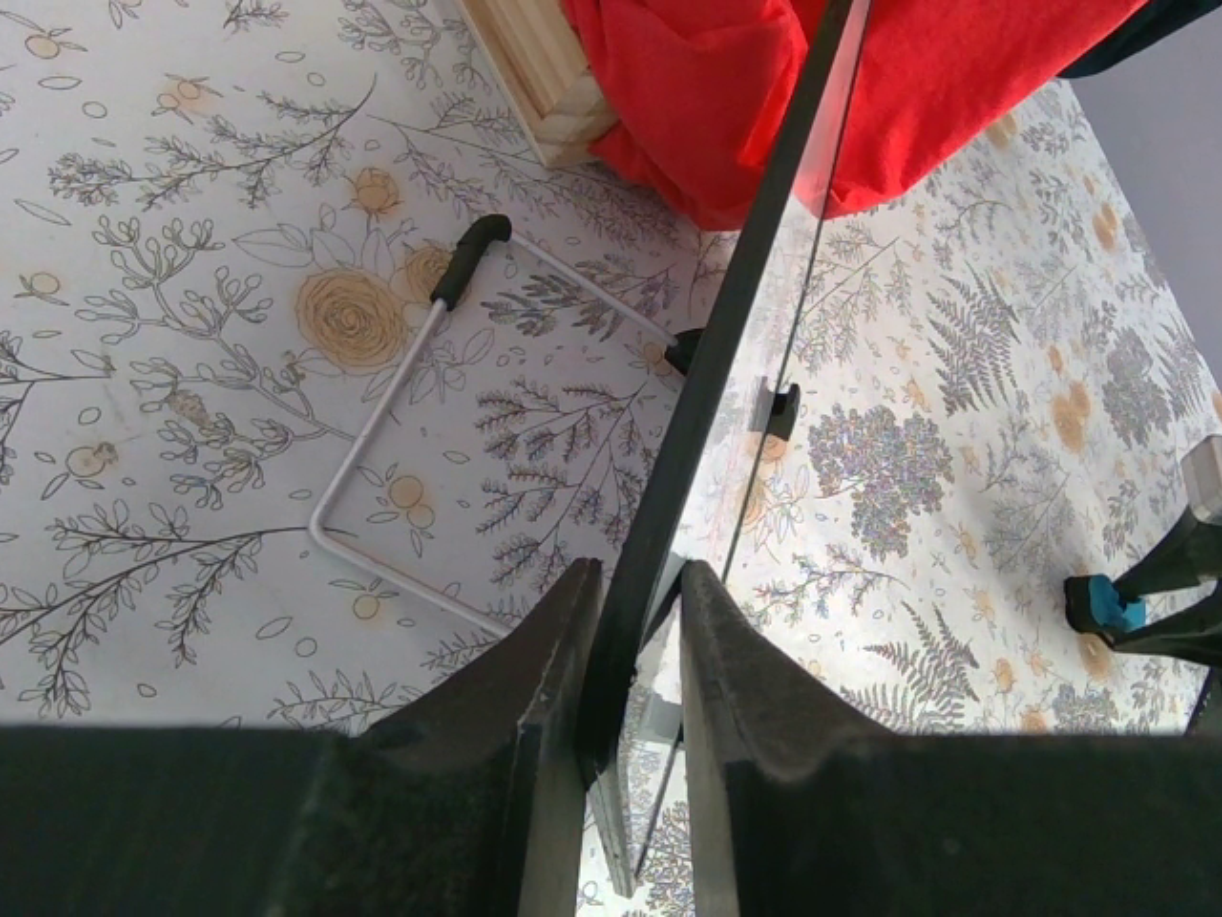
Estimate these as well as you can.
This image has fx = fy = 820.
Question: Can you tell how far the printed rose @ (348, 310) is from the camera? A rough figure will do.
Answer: Looking through the camera, the printed rose @ (348, 310) is about 29 cm away.

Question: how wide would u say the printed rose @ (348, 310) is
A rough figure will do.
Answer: The printed rose @ (348, 310) is approximately 4 cm in width.

